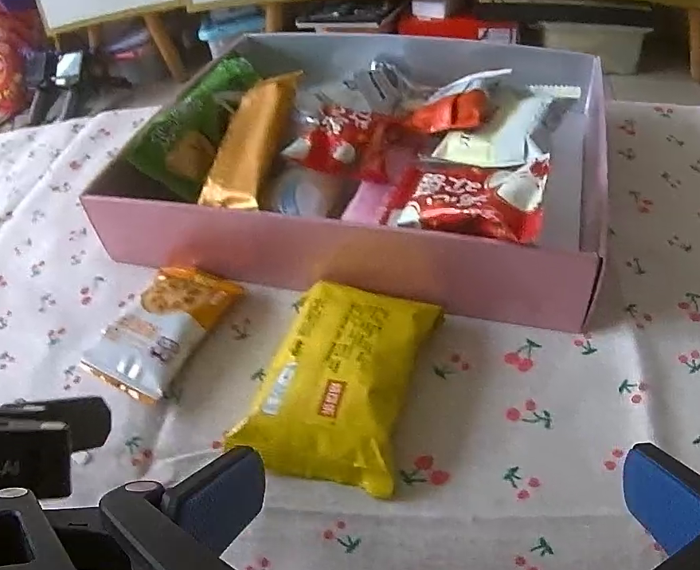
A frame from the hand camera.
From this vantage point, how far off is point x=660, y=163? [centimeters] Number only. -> 32
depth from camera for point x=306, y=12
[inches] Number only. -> 43
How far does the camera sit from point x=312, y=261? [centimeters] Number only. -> 26
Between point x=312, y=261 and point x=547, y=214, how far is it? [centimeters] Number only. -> 13
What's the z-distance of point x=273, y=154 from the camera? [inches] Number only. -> 12
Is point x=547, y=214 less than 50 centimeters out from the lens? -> yes
